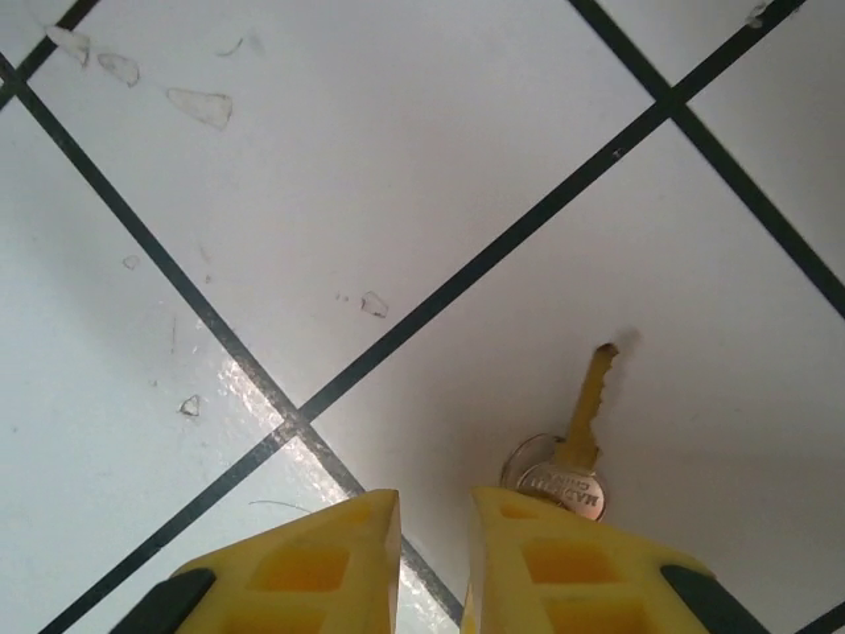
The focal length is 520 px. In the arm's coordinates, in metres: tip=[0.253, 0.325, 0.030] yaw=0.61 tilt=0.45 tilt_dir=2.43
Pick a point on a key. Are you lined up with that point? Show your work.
Key: pixel (574, 445)
Spot straight below the gripper: (443, 480)
Gap right in the picture ≈ 0.027 m
Gap up in the picture ≈ 0.008 m
Picture right, in the arm's axes = (cos(yaw), sin(yaw)) = (cos(0.61), sin(0.61)) = (0.820, 0.573)
Picture up, in the arm's axes = (-sin(yaw), cos(yaw)) = (-0.573, 0.820)
Move = gap right · picture right + gap up · picture up = 0.027 · (0.820, 0.573) + 0.008 · (-0.573, 0.820) = (0.018, 0.022) m
New position = tip + move = (0.253, 0.325) + (0.018, 0.022) = (0.271, 0.347) m
Distance to move = √(0.018² + 0.022²) = 0.028 m
Lined up (within 0.02 m)? 0.028 ≥ 0.02, so no
